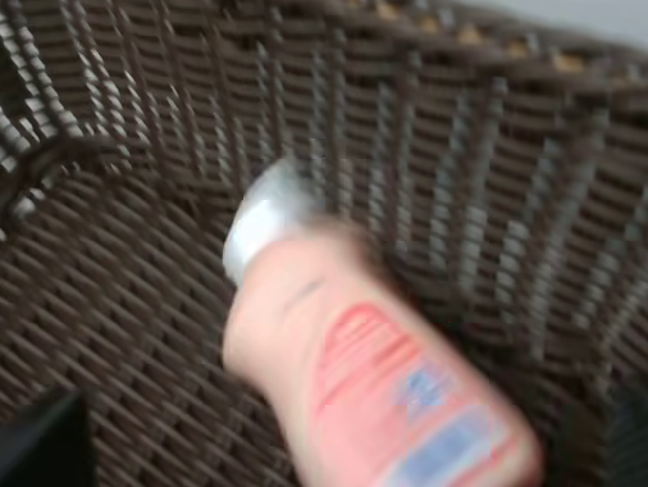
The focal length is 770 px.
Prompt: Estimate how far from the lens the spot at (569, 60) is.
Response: ~18.8 cm

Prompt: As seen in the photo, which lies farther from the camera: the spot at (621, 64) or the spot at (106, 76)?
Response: the spot at (106, 76)

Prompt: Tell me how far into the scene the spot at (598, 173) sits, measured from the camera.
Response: ~20.1 cm

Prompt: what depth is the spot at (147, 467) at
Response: ~24.2 cm

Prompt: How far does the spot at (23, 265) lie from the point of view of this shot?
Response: ~28.8 cm

